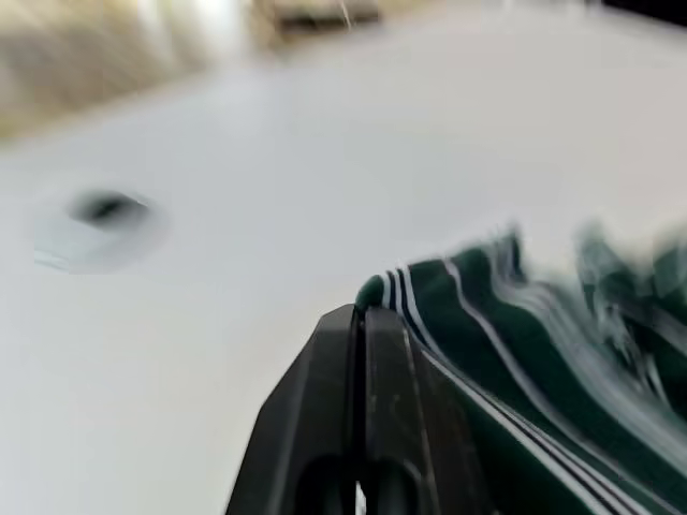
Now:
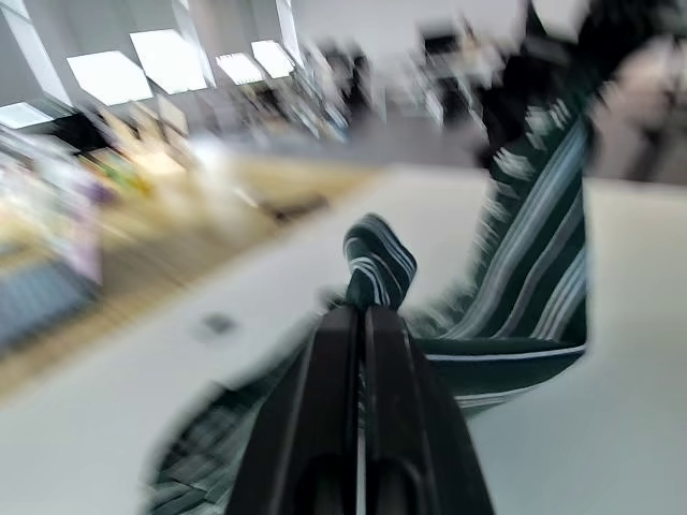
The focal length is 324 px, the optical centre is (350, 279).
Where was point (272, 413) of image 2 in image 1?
on the gripper
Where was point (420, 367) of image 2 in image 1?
on the gripper
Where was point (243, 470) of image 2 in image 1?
on the gripper
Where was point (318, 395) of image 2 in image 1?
on the gripper
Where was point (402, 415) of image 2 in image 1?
on the gripper
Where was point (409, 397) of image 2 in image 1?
on the gripper
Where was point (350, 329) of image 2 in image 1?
on the gripper
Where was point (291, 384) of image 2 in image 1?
on the gripper
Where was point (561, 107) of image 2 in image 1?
out of view
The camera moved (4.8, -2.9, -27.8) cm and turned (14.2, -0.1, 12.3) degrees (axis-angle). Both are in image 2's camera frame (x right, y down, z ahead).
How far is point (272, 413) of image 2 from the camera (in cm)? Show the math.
Match in image 1: it moves with the camera, so can't triangulate
Depth ~ 6.1 cm
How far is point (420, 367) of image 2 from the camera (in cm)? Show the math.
Match in image 1: it moves with the camera, so can't triangulate
Depth ~ 6.8 cm
